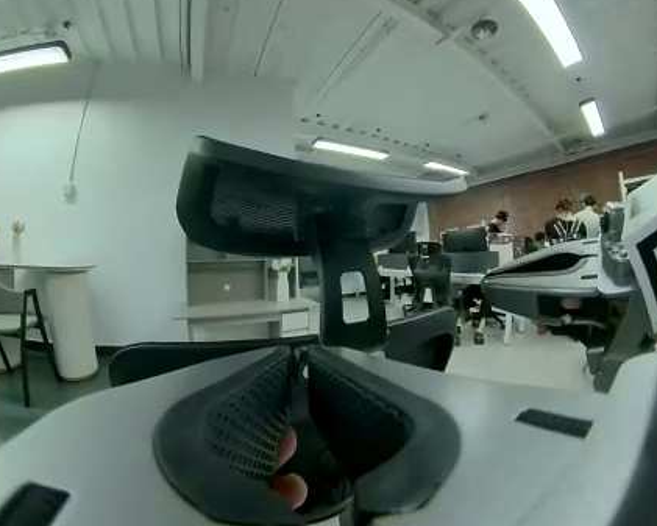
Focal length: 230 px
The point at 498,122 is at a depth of 2.884 m.
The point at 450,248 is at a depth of 2.878 m.
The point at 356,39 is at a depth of 1.541 m.
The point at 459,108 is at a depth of 2.613 m.
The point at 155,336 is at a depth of 1.497 m.
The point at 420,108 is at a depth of 2.658 m.
